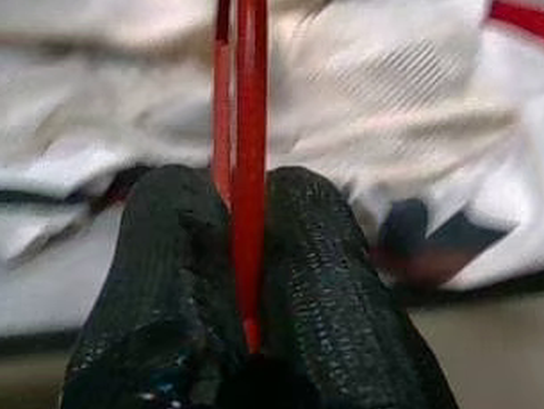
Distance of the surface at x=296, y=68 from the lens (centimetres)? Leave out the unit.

31

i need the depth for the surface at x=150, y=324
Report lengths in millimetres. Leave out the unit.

61

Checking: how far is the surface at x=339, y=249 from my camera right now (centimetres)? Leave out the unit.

7

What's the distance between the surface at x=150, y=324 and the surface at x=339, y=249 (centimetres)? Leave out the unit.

2

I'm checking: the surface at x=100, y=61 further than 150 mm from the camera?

yep

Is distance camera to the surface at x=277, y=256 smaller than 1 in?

nope

